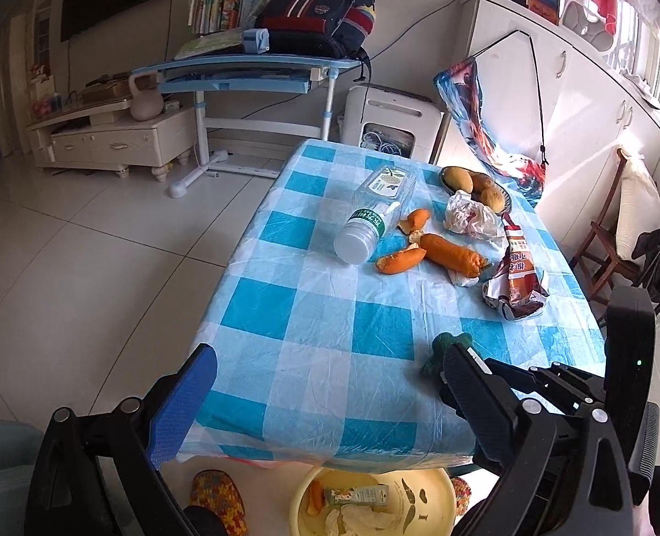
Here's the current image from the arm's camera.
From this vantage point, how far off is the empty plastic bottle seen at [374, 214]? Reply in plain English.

It's about 11.1in away.

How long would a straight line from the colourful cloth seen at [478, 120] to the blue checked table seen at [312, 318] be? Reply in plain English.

Best guess: 36.7in.

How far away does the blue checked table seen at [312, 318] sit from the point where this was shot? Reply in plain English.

About 9.4in.

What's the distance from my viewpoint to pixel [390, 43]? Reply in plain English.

The depth is 34.3in.

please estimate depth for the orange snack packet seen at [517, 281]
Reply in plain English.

Approximately 10.5in.

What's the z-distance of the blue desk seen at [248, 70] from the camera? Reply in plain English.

The blue desk seen at [248, 70] sits about 28.4in away.

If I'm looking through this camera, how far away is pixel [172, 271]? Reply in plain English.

Its depth is about 31.0in.

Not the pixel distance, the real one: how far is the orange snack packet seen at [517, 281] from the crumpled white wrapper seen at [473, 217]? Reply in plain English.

I get 4.8in.

